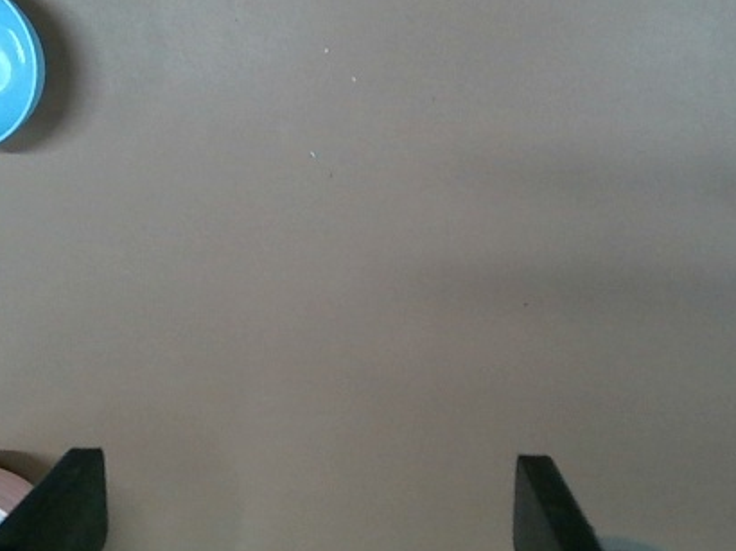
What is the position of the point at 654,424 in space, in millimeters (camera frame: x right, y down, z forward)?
(261, 135, 647)

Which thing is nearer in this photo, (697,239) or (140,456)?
(697,239)

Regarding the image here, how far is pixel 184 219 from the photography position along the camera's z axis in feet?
1.951

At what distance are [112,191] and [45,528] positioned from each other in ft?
1.662

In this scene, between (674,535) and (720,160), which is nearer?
(720,160)

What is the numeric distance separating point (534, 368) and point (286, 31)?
1.191 feet

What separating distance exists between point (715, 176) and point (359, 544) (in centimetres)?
46.4

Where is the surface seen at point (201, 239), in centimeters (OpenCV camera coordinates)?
(-14.4, -3.2, 60.0)

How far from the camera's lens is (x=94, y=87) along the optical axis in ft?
1.853

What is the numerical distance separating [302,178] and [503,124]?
17.4cm

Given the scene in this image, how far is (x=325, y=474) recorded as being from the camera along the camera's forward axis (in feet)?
2.164

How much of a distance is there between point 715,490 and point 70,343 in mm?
609

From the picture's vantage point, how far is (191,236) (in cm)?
59.9

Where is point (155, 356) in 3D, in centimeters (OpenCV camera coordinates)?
(-19.2, 7.2, 62.8)

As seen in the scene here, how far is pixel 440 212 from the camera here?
59.4 centimetres

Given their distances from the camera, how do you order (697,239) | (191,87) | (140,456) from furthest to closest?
1. (140,456)
2. (697,239)
3. (191,87)

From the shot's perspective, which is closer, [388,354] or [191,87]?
[191,87]

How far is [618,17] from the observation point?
0.552 meters

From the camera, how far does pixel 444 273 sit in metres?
0.608

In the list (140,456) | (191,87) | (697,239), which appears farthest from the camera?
(140,456)

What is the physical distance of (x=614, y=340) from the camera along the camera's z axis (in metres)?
0.625

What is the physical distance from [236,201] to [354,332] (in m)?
0.155

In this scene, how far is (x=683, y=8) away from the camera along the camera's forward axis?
550mm
